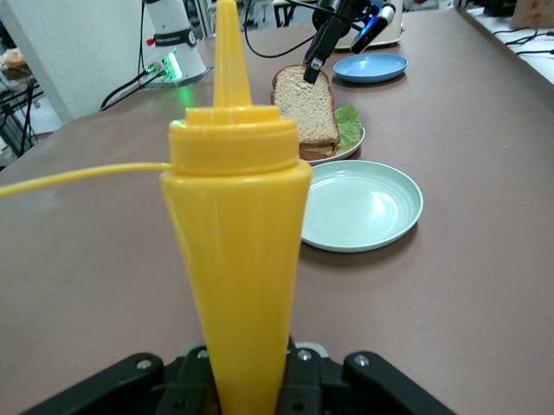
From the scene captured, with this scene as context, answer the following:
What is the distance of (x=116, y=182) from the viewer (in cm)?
64.4

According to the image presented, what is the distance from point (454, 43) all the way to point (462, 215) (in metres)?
0.852

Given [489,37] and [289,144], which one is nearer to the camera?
[289,144]

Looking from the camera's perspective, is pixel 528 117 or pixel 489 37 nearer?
pixel 528 117

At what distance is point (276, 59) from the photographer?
3.821 ft

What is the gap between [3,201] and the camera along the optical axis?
0.649m

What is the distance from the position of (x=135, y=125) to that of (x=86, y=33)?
1.978ft

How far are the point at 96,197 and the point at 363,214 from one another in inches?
18.72

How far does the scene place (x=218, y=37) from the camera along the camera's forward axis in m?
0.087

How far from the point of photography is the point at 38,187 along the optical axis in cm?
63.7

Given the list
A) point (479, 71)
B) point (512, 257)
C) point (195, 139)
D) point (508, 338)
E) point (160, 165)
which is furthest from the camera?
point (479, 71)

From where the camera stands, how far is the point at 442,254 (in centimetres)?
40.1

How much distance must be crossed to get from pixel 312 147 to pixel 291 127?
508mm

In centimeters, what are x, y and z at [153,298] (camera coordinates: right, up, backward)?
(-15.3, -11.0, -40.8)

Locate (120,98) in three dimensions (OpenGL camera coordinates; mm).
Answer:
(-492, 343, -1035)

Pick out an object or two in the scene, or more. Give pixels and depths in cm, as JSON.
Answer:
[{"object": "beige plate", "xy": [351, 144], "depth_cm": 59.5}, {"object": "yellow bottle", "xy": [238, 250], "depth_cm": 9.1}]

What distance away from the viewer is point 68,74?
3.608 feet

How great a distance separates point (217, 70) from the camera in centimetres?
8.9
